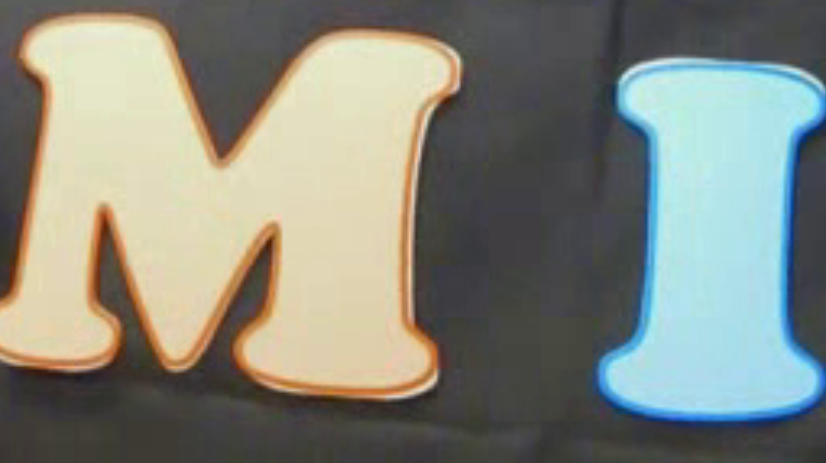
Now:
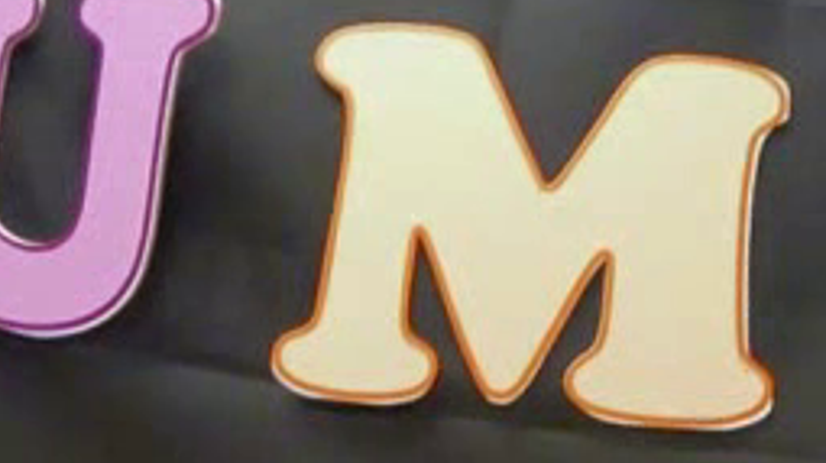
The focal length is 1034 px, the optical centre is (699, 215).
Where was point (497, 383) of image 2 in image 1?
[173, 352]
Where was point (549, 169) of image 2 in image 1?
[222, 146]
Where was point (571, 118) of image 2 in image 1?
[246, 95]
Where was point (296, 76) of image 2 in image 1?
[6, 67]
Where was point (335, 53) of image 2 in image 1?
[38, 44]
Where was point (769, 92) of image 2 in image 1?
[439, 63]
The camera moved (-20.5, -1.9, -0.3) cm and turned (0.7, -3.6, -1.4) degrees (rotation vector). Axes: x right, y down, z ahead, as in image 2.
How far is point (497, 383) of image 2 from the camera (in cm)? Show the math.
In image 1: (173, 352)
Lens distortion: too large to triangulate
Depth by eye: about 72.2 cm
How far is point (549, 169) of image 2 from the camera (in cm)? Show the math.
In image 1: (222, 146)
Lens distortion: too large to triangulate
Depth by eye: about 75.2 cm
